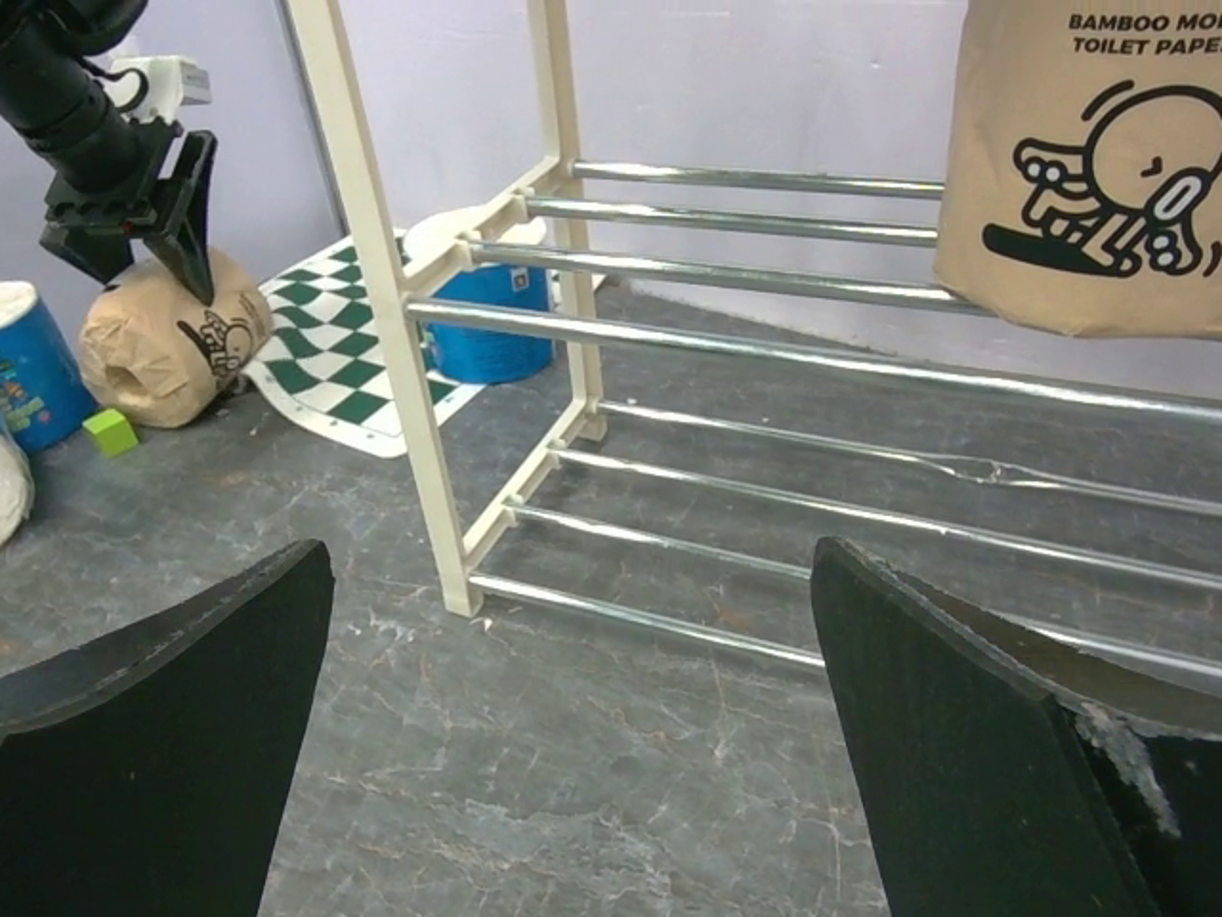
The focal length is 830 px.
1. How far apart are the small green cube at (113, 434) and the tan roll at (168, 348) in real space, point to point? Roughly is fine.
8 centimetres.
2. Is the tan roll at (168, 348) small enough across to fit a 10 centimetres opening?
Nope.
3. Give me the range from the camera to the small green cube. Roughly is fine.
61 centimetres.
